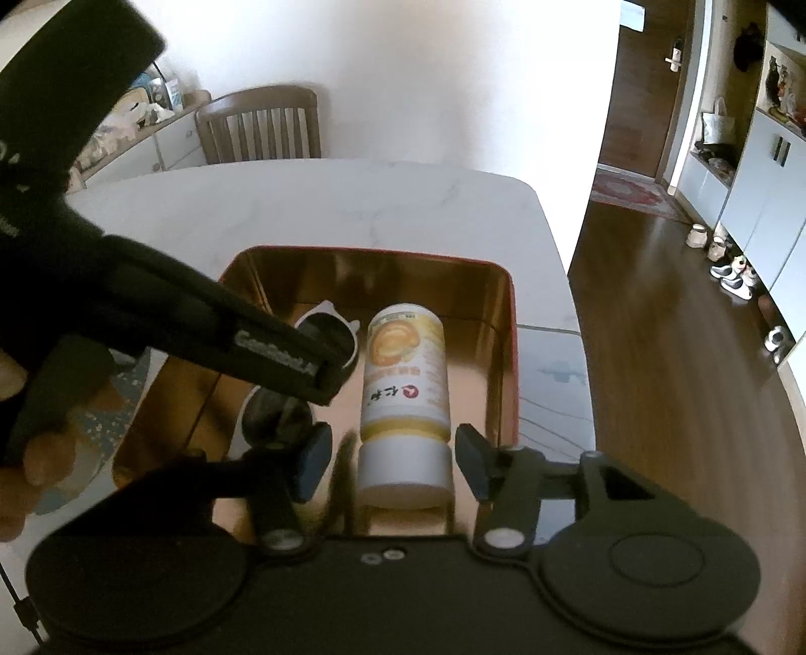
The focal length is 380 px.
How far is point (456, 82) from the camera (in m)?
0.850
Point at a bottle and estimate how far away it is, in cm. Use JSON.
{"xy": [404, 456], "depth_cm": 15.3}
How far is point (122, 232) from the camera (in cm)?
40.9
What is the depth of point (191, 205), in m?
0.429
